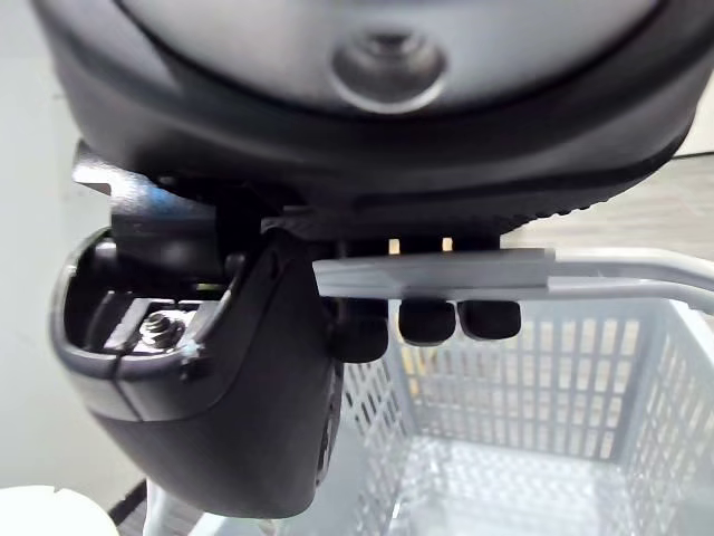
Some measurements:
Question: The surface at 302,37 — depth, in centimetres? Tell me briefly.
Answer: About 4.1 centimeters from the camera.

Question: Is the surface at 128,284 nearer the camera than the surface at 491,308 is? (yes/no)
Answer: Yes.

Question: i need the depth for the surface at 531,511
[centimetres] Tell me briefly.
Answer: Around 31.7 centimeters.

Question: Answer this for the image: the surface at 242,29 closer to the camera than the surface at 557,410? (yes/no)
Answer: Yes.

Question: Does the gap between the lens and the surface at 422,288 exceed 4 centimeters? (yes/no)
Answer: Yes.

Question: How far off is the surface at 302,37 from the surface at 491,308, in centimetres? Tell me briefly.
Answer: Somewhere around 9.5 centimeters.

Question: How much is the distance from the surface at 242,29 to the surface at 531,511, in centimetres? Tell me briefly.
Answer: Somewhere around 41.4 centimeters.

